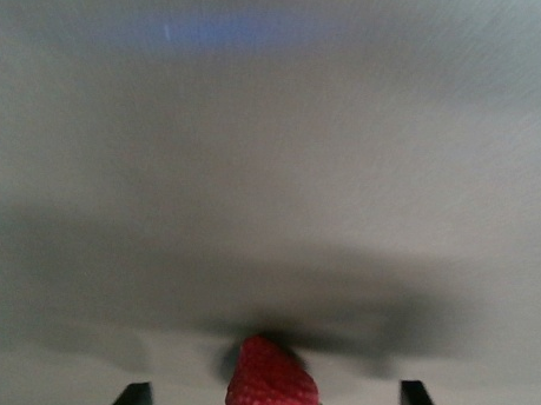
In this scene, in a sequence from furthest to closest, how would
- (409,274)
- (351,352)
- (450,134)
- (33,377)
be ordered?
(33,377)
(351,352)
(409,274)
(450,134)

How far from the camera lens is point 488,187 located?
12.3 centimetres

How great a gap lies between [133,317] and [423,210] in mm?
106

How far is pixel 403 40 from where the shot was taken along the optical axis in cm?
10.7

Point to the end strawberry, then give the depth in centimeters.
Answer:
(271, 396), 14.4 centimeters

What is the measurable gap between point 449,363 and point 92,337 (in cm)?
13.1

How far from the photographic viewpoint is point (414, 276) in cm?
14.1

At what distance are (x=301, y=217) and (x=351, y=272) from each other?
0.085 ft

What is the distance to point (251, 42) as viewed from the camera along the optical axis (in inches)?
4.42

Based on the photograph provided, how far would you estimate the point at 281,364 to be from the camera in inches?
5.97

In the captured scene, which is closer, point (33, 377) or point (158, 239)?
point (158, 239)

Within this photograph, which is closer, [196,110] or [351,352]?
[196,110]

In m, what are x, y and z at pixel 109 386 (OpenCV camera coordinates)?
(-0.065, 0.074, 0.184)

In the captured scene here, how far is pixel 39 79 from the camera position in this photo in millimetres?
123

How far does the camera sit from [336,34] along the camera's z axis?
10.9 cm

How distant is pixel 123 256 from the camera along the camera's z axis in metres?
0.150

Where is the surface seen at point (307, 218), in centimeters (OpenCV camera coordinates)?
(1.1, 0.5, 13.5)

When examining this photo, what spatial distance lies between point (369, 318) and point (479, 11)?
0.322 ft
